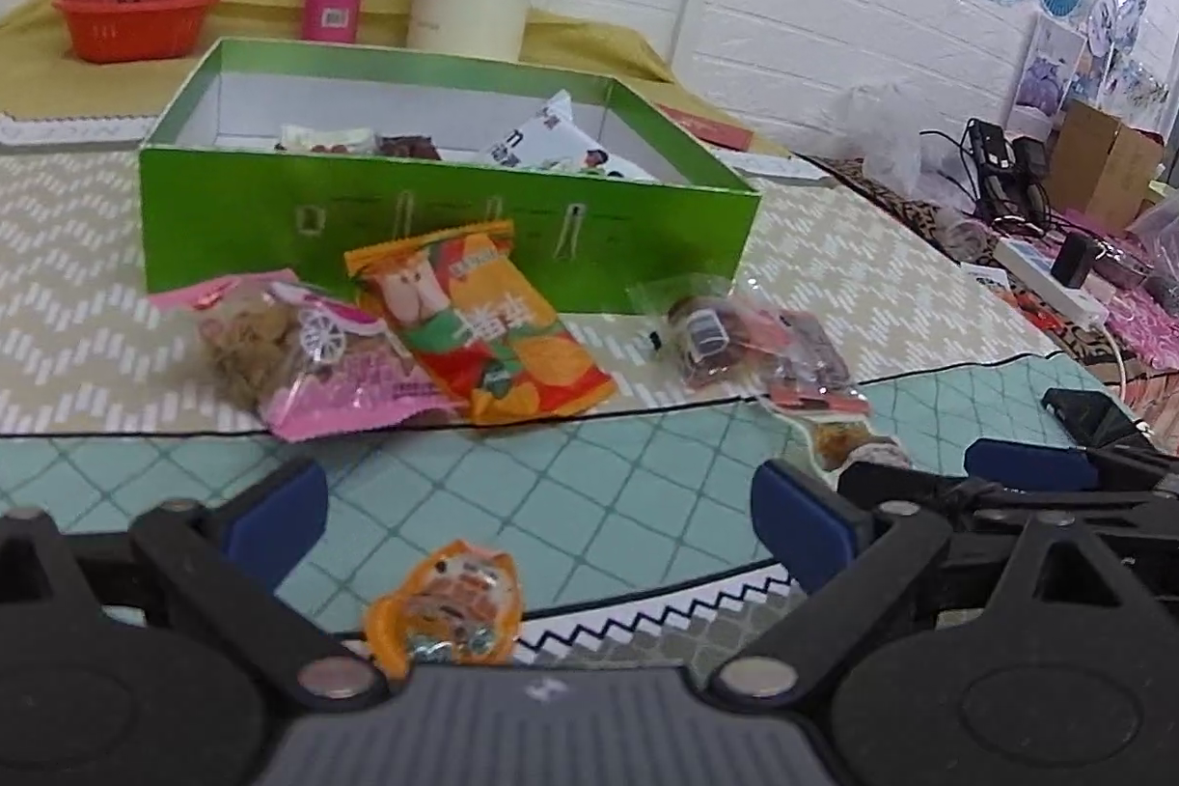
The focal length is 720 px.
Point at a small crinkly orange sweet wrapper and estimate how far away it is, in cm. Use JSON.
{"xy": [448, 612], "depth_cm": 16.9}
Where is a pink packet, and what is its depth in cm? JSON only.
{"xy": [327, 361], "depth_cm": 21.2}
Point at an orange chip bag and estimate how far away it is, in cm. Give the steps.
Position in the image: (481, 327)
Edge pixels: (416, 236), (537, 419)
Size in the image = sqrt((537 - 416)**2 + (419 - 236)**2) = 219 px
Real size ~ 8.8 cm
Distance from the camera = focal length * real size / size in the image = 720 * 8.8 / 219 = 28.9 cm
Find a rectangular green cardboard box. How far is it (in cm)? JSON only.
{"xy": [433, 221], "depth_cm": 29.5}
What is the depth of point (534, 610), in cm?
19.3
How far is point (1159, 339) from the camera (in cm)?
79.3
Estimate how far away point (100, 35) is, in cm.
54.9
